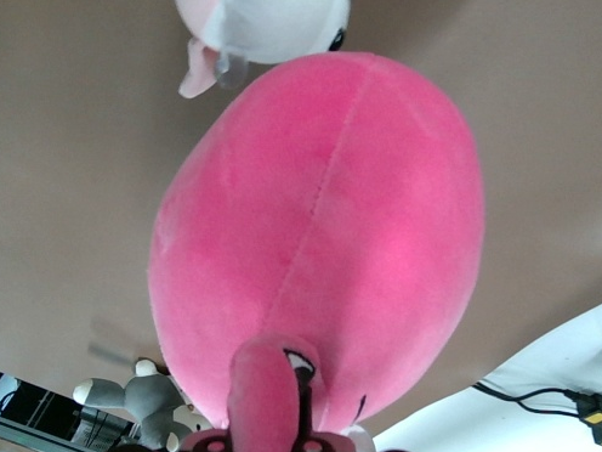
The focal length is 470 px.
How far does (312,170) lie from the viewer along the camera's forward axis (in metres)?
0.165

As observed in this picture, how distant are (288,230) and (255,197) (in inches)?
0.68

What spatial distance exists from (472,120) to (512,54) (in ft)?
0.221

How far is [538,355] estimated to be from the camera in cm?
69.4

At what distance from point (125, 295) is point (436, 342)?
0.700 metres

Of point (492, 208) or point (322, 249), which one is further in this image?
point (492, 208)

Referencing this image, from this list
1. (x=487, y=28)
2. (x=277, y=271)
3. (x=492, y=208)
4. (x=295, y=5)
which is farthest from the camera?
(x=492, y=208)

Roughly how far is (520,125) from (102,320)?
0.754 meters

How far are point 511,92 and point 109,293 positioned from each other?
2.194 feet

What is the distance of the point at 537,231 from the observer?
51.9 centimetres

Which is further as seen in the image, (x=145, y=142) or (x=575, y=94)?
(x=145, y=142)

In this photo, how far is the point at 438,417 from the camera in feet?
2.881

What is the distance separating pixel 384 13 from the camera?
0.398 meters

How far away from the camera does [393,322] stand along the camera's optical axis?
161 millimetres

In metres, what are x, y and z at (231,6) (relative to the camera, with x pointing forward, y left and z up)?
(0.278, 0.040, 0.126)

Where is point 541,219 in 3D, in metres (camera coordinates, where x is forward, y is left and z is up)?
(0.507, -0.262, 0.007)

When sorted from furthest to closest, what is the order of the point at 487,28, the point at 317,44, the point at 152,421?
1. the point at 152,421
2. the point at 487,28
3. the point at 317,44

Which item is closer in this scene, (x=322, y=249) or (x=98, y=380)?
(x=322, y=249)

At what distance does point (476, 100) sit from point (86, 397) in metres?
0.892

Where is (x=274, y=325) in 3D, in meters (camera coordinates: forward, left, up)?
(0.148, 0.008, -0.032)

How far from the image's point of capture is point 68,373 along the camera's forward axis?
107.4 cm

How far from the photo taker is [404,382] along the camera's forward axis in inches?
6.94

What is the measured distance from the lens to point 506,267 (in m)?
0.567
